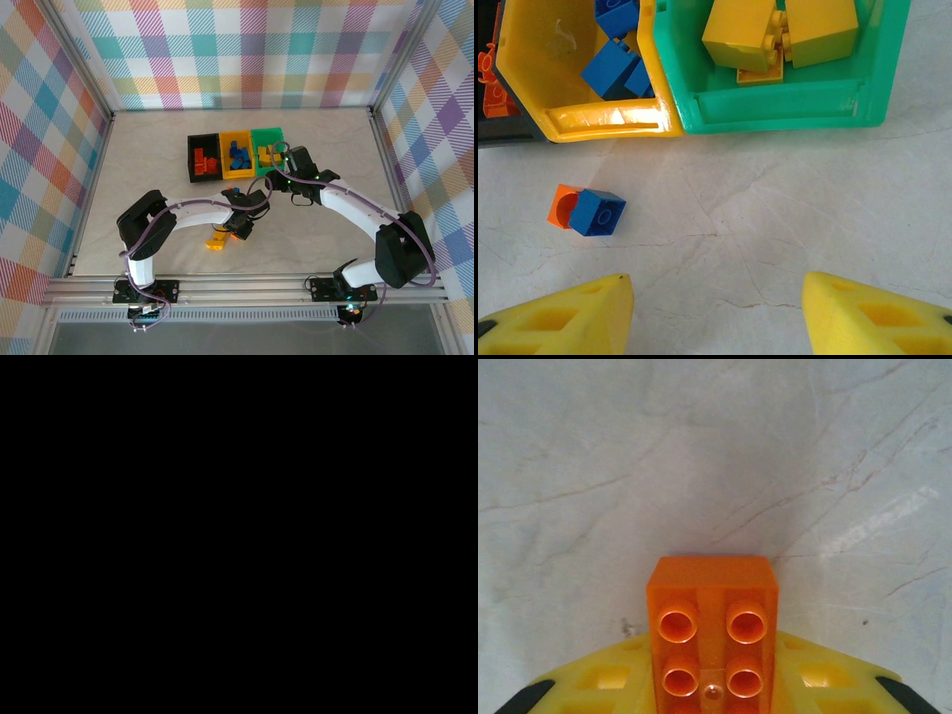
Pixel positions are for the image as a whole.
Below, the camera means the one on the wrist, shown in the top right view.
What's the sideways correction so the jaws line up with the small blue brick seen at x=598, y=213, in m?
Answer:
Left by 0.087 metres
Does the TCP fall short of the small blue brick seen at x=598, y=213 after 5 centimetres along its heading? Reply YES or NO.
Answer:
YES
